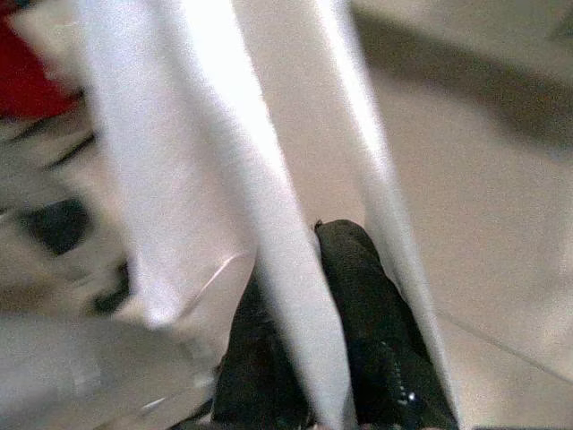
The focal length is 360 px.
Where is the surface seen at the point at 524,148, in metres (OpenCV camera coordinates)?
(0.644, -0.165, 0.971)

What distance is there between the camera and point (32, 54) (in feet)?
2.896

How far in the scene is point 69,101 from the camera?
92.1 cm

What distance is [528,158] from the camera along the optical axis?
3.153 ft

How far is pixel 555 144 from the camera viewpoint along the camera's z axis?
3.207 ft

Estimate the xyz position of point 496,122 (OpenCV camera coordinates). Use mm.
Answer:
(584, -242, 997)

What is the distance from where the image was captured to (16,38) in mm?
860

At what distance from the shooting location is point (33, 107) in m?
0.896

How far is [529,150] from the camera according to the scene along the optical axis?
0.968m

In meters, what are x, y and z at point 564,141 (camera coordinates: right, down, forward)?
(0.761, -0.184, 0.981)

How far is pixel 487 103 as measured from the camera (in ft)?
3.351

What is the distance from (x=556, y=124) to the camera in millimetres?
1000
